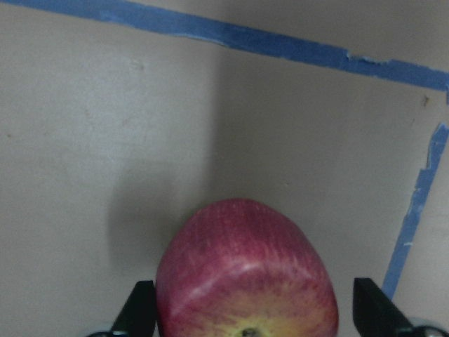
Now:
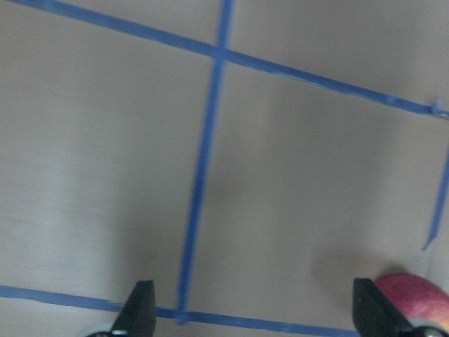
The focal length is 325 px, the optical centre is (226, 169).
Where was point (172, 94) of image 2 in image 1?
out of view
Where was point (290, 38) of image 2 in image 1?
out of view
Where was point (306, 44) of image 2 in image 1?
out of view
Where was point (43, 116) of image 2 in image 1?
out of view
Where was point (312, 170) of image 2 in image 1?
out of view
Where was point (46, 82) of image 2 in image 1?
out of view
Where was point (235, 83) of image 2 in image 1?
out of view
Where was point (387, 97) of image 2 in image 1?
out of view
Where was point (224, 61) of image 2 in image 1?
out of view
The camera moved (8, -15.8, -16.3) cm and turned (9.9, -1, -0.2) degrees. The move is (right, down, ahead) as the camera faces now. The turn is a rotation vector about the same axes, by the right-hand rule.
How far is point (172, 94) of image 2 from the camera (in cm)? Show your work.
Match in image 1: out of view, so can't triangulate
Depth ~ 29.7 cm
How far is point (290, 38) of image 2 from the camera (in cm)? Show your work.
Match in image 1: out of view, so can't triangulate
Depth ~ 30.4 cm
